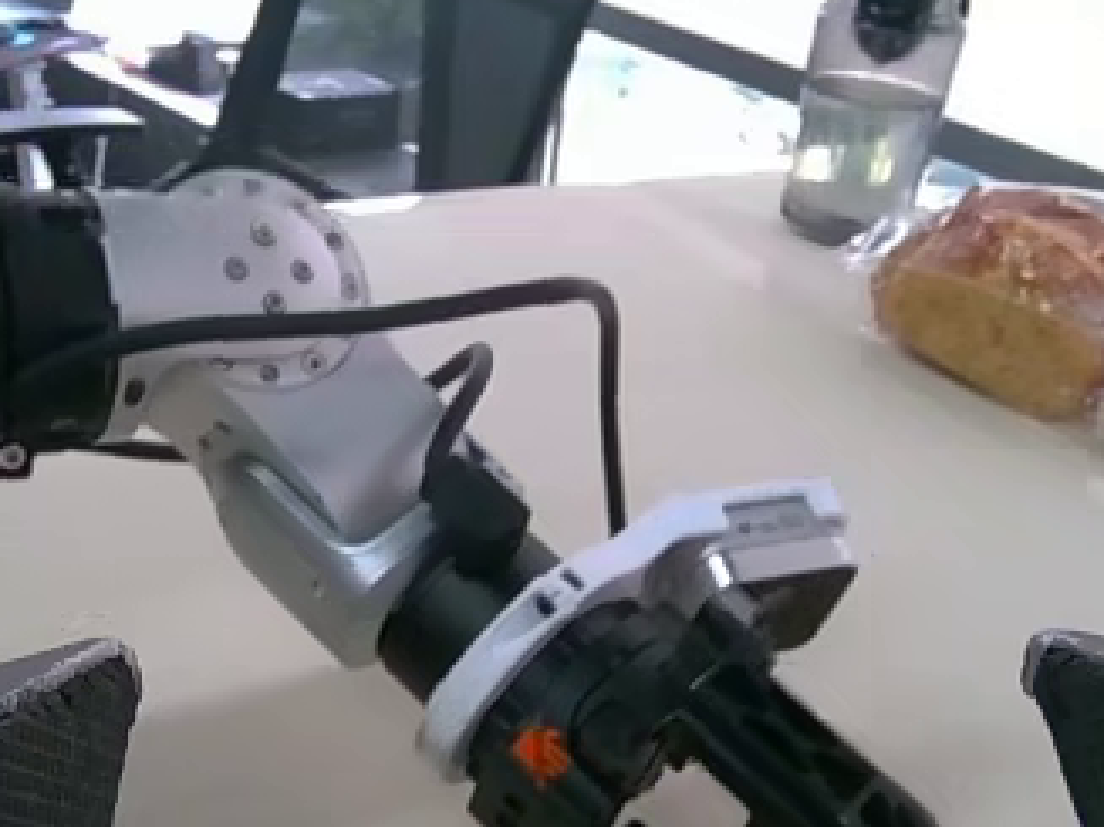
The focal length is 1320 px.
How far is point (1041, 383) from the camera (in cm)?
59.1
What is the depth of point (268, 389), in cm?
31.5
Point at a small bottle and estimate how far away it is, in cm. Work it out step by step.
Pixel: (892, 21)
Endpoints: (816, 39), (949, 77)
Span in the image = √((949 − 816)² + (77 − 39)²) = 138 px
Real span ≈ 7.8 cm
Depth = focal length × real span / span in the image = 1320 × 7.8 / 138 = 74.6 cm
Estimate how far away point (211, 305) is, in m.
0.31
